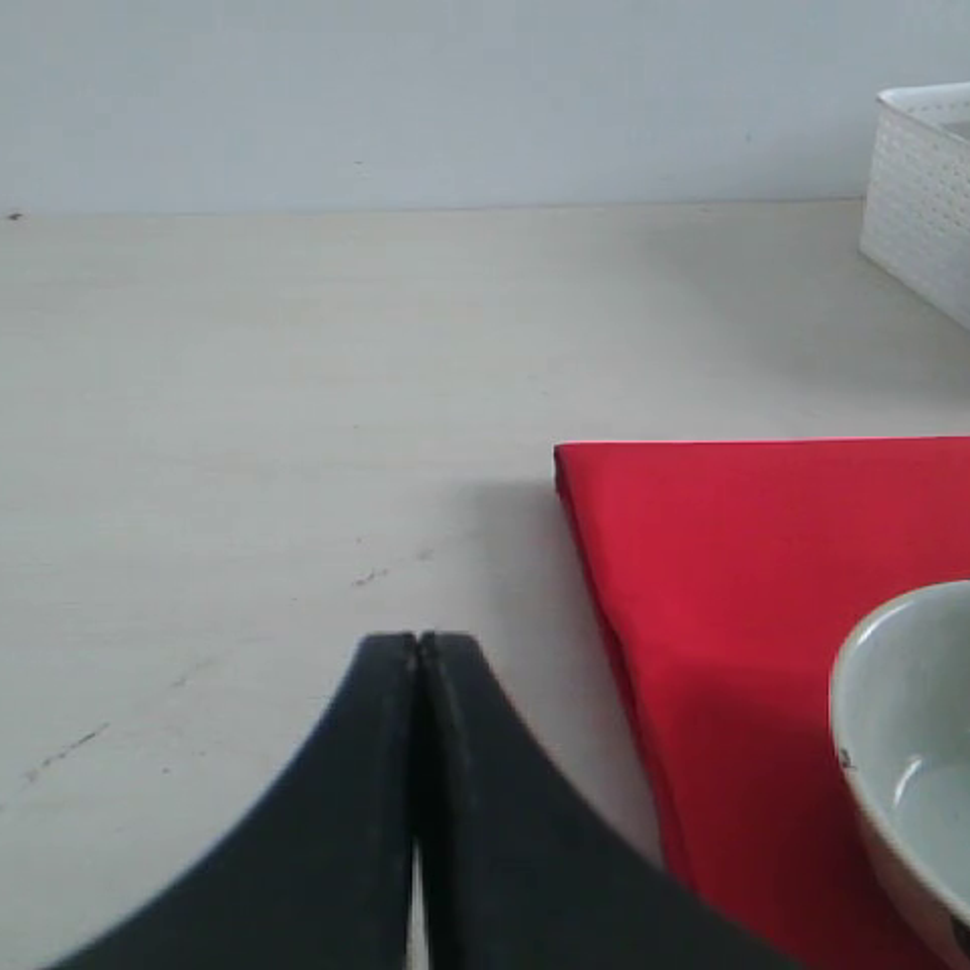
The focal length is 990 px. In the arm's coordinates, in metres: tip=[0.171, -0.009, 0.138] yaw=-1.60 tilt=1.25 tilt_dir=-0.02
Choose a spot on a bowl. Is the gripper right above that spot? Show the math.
Bowl: pixel (950, 677)
Spot straight below the gripper: below the picture
Offset right in the picture ≈ 0.148 m
Offset up in the picture ≈ 0.105 m
Picture right, in the arm's axes = (cos(yaw), sin(yaw)) = (cos(-1.60), sin(-1.60)) = (-0.029, -1.000)
Picture up, in the arm's axes = (-sin(yaw), cos(yaw)) = (1.000, -0.029)
Move = offset right * picture right + offset up * picture up = 0.148 * (-0.029, -1.000) + 0.105 * (1.000, -0.029) = (0.101, -0.151) m
Target = tip + move = (0.171, -0.009) + (0.101, -0.151) = (0.272, -0.160) m
Distance to move = sqrt(0.101^2 + (-0.151)^2) = 0.182 m
Lined up (within 0.02 m)? 0.182 >= 0.02, so no
